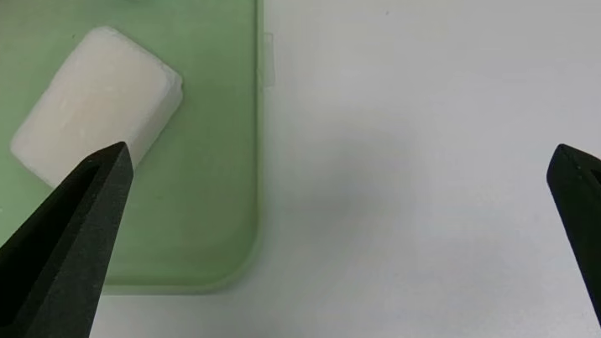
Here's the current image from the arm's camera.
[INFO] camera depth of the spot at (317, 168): 289 millimetres
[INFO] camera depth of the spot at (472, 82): 287 millimetres
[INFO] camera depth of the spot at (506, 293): 265 millimetres
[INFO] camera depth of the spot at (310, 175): 289 millimetres
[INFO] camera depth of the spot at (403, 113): 289 millimetres
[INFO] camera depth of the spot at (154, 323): 284 millimetres
